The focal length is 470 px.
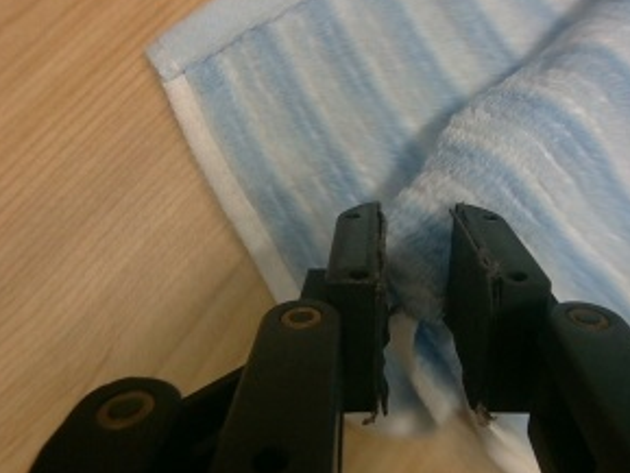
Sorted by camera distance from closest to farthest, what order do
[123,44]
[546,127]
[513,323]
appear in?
[513,323] → [546,127] → [123,44]

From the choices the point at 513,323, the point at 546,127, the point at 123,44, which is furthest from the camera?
the point at 123,44

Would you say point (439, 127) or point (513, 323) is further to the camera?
point (439, 127)

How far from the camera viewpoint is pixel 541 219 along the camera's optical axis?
4.61 inches

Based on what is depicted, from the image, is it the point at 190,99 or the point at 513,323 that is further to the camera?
the point at 190,99

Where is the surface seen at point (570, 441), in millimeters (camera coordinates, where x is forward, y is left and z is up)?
(62, -35, -29)

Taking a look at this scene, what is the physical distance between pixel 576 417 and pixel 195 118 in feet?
0.406

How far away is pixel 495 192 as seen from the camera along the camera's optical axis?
11.4 cm

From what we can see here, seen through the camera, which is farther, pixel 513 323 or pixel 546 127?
pixel 546 127

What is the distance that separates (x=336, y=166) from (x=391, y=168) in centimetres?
1.5

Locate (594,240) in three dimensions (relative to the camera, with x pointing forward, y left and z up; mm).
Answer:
(117, -74, -1)

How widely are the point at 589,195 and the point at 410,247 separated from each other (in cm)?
5.5

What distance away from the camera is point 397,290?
10.7cm

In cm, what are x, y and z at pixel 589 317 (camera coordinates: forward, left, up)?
(6.8, -4.2, -1.2)

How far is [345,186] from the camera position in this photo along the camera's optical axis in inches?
5.03

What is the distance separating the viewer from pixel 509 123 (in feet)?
0.379

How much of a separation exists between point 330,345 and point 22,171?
121 mm

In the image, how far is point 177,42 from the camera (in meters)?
0.144

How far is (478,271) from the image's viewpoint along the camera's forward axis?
8.0 cm

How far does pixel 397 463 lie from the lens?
4.77 inches

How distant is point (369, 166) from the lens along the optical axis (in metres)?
0.127

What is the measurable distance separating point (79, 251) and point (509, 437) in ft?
0.407

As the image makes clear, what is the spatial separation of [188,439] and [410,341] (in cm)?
5.9
